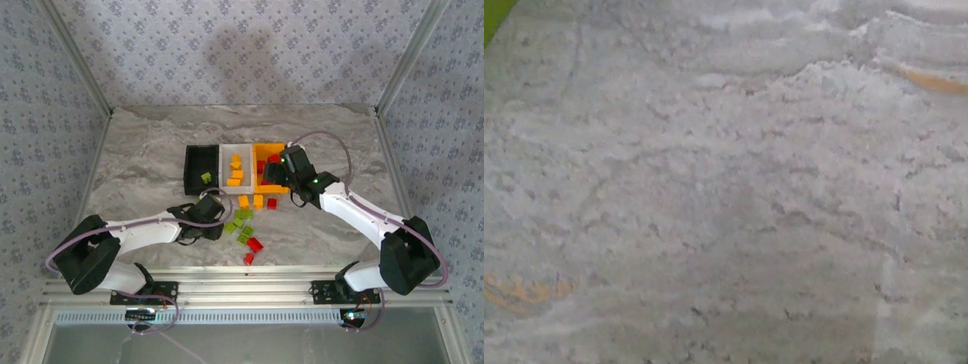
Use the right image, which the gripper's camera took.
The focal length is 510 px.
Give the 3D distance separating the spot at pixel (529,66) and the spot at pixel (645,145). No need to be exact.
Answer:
about 1 inch
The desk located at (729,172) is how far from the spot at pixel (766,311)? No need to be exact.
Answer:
about 1 inch
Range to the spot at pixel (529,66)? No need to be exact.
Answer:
about 4 inches
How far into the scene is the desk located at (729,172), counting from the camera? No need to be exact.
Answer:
about 4 inches
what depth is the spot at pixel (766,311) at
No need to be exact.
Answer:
about 4 inches
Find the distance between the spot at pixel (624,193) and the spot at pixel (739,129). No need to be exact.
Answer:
about 1 inch
